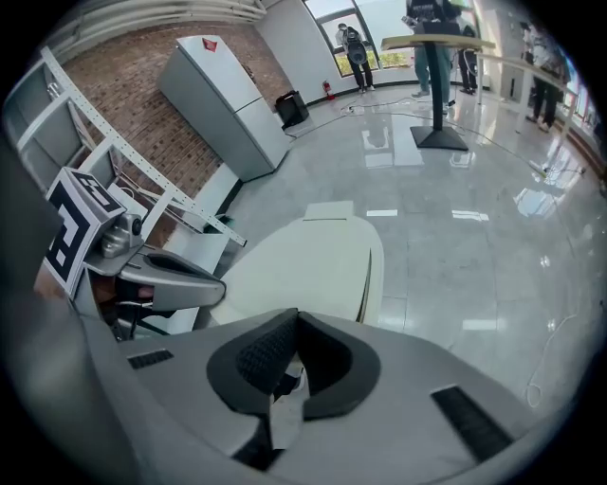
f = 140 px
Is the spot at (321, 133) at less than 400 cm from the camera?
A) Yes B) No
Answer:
A) Yes
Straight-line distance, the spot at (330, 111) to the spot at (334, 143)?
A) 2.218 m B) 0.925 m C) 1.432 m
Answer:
C) 1.432 m
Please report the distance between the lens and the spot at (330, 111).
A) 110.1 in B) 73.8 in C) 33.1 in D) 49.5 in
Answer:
B) 73.8 in
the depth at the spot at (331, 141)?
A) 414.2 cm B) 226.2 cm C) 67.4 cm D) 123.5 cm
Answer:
D) 123.5 cm
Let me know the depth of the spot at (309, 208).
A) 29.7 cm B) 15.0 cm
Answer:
A) 29.7 cm
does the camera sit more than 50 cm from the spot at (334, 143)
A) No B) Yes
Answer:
B) Yes
